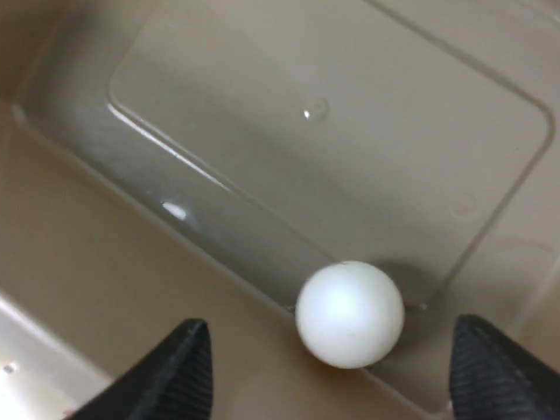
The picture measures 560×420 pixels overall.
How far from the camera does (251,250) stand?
9.25 inches

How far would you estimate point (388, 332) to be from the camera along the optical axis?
7.66 inches

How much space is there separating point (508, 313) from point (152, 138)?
6.79 inches

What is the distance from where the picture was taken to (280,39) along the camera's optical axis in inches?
9.31

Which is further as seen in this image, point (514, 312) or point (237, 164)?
point (237, 164)

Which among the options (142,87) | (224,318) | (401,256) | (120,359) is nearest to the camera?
(120,359)

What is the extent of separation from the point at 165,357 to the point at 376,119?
0.517 feet

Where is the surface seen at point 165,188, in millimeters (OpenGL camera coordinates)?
(-51, 10, -243)

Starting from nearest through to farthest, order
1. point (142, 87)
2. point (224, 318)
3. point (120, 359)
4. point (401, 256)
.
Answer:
point (120, 359)
point (224, 318)
point (401, 256)
point (142, 87)

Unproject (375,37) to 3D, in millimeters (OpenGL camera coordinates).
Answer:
(41, 74, -228)

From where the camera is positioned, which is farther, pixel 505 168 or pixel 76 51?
pixel 76 51

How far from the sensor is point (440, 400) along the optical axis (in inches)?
8.47

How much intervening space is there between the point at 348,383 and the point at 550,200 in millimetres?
110

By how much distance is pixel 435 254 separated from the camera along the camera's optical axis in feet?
0.72

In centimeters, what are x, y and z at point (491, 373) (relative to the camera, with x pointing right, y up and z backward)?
(3.8, -2.9, -9.2)

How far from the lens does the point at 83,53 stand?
0.26 metres

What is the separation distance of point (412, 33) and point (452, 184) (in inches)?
2.62

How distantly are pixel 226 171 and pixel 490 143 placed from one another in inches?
4.50

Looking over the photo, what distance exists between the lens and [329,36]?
0.761ft

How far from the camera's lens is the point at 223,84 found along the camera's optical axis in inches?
9.49

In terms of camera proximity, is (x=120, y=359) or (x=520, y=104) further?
(x=520, y=104)

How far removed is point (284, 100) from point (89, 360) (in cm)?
13.6

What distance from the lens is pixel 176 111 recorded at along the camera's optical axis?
9.65 inches
